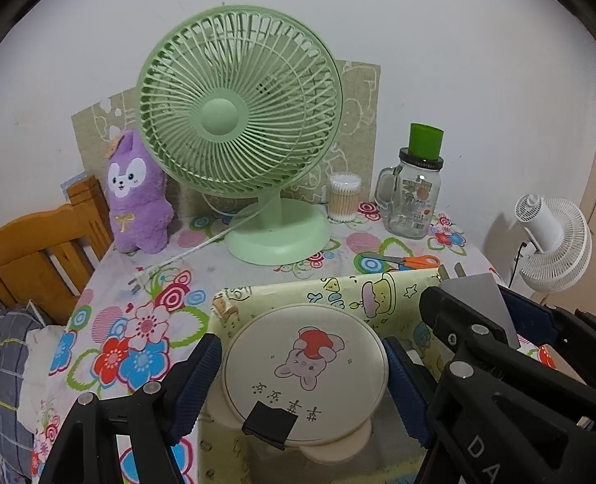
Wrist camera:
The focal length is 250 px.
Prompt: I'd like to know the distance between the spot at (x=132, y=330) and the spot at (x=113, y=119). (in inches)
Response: The distance is about 14.9in.

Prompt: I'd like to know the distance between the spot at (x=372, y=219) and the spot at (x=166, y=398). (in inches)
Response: The distance is about 17.1in.

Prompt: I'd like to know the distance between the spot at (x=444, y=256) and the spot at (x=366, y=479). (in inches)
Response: The distance is about 13.3in.

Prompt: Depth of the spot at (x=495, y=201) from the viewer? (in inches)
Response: The camera is 21.7in from the spot at (x=495, y=201).

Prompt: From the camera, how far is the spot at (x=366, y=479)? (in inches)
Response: About 5.0in.

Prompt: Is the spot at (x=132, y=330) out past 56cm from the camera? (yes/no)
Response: no

